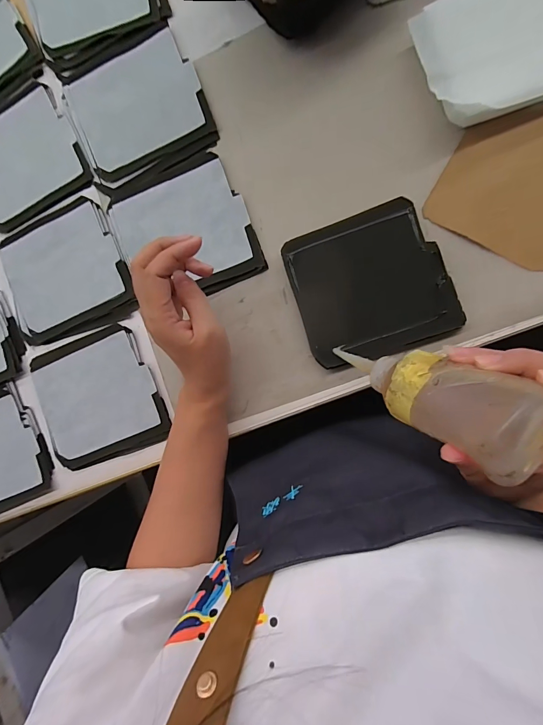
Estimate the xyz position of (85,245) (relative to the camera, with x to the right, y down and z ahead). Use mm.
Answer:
(-203, -128, 393)

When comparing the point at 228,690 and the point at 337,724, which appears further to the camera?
the point at 228,690

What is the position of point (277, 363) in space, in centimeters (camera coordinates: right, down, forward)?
(0.6, 0.1, 36.6)

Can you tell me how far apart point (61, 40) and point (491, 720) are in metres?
0.641

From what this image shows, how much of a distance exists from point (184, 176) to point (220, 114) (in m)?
0.072

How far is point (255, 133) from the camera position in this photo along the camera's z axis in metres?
0.363

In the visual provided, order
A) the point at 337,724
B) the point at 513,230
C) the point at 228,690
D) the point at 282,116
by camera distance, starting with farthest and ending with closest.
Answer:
the point at 282,116, the point at 513,230, the point at 228,690, the point at 337,724

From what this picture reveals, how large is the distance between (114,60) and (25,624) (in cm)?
79.8

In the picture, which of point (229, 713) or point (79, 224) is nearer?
point (229, 713)

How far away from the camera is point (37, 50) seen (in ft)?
1.293

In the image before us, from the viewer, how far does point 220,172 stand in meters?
0.365

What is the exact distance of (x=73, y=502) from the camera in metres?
0.719

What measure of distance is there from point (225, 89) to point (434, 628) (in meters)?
0.465

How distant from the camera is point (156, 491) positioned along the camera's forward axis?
0.359 meters

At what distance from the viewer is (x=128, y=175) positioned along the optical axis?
1.268 ft

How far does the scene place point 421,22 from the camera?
1.028 feet

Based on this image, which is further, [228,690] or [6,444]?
[6,444]

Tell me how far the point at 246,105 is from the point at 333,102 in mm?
87

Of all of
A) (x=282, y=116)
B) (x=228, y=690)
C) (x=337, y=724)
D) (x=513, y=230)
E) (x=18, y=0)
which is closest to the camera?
(x=337, y=724)

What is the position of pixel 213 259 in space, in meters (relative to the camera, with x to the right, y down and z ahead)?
(-0.060, -0.105, 0.366)

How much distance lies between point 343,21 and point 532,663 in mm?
499

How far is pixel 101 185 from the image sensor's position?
38.8cm

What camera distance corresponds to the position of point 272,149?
0.361 m
